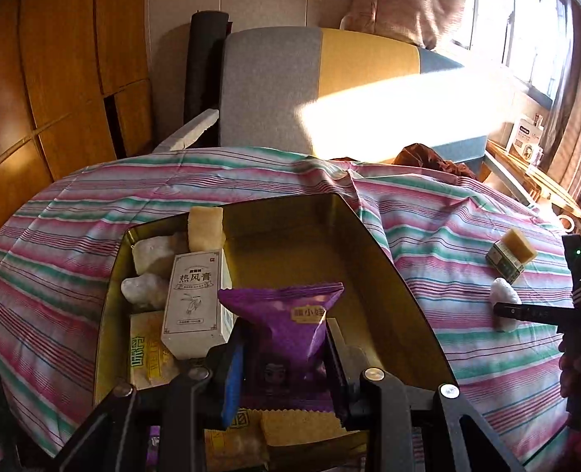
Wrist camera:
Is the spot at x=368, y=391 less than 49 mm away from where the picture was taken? no
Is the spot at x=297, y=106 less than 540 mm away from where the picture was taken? no
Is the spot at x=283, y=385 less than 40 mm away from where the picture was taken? no
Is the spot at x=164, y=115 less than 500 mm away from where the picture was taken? no
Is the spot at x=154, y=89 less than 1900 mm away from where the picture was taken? yes
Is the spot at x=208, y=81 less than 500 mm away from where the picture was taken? no
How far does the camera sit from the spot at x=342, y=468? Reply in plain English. Seen from the camera, the spot at x=342, y=468 lies at a depth of 135 mm.
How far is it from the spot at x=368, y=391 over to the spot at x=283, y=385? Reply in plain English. Measured point to point, the spot at x=368, y=391 and the spot at x=283, y=385 are 38 mm apart.
